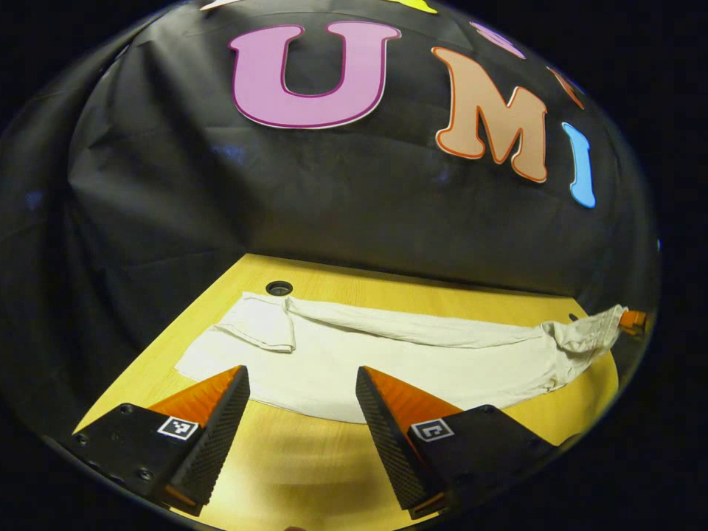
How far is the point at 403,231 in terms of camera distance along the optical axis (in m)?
0.432

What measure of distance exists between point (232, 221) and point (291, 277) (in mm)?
184

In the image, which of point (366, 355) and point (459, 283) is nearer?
point (366, 355)

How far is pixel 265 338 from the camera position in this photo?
0.972 ft

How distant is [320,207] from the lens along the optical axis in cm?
41.1

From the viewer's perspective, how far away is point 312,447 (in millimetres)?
183

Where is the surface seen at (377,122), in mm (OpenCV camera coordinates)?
(50, -253, 307)

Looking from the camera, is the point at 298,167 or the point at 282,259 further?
the point at 282,259

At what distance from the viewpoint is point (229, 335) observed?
0.958 ft

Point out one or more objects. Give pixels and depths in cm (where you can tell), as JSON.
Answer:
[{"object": "yellow wooden table", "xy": [308, 457]}, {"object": "tabletop", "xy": [279, 287], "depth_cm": 41.9}]

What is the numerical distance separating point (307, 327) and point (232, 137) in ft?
1.280

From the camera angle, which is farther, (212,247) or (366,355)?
(212,247)

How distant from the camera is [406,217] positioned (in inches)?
16.24

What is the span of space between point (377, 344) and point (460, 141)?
390mm

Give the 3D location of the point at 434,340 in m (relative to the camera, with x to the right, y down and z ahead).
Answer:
(0.130, 0.130, 0.341)

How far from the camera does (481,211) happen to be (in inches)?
15.43

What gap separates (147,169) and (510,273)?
0.829 metres

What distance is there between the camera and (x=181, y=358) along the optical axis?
23.7 centimetres
